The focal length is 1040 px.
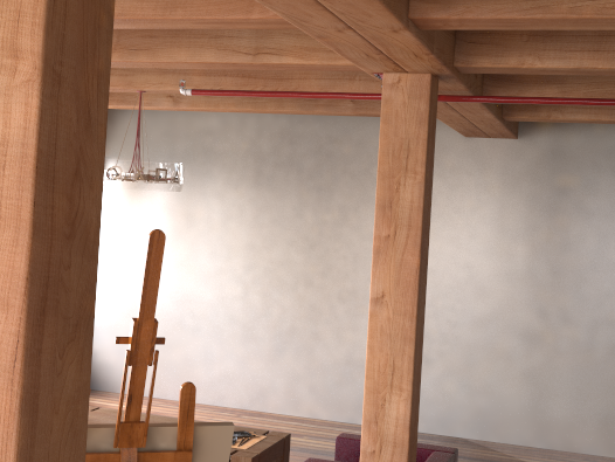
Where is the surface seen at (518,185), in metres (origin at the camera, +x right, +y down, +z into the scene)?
(2.14, -0.47, 10.64)

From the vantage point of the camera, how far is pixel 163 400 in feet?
38.1

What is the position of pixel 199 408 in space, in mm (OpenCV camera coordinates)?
(-1181, 1932, 11306)

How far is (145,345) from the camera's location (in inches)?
115

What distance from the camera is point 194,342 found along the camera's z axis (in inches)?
457

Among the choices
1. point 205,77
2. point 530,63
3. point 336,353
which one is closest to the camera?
point 530,63

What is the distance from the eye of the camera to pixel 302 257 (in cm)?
1127

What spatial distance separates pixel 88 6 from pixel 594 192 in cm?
896

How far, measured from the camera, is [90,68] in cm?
214

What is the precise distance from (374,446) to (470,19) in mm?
2769

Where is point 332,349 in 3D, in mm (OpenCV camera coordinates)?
(264, 1261, 11176)

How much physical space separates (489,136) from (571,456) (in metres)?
3.23

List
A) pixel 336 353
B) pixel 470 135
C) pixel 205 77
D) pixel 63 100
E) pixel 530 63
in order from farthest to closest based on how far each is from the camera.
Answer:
pixel 336 353 → pixel 470 135 → pixel 205 77 → pixel 530 63 → pixel 63 100

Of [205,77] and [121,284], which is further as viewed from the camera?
[121,284]

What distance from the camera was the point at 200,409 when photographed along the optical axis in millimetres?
11245

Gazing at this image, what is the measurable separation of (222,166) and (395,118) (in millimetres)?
5489

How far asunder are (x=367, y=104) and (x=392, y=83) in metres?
3.06

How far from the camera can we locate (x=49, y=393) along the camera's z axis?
6.80ft

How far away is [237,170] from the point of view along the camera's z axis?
37.6 ft

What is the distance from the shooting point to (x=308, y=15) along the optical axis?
4569 mm

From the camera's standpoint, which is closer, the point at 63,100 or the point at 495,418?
the point at 63,100

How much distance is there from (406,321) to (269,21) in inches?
83.5

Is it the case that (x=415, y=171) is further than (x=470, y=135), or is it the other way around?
(x=470, y=135)
